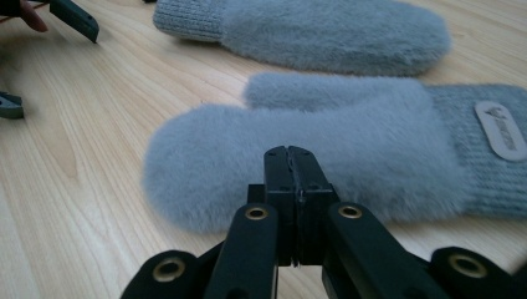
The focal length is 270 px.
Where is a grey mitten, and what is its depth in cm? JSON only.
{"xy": [383, 37], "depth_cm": 18.7}
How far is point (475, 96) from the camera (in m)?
0.167
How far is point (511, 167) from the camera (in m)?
0.124
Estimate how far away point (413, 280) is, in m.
0.048
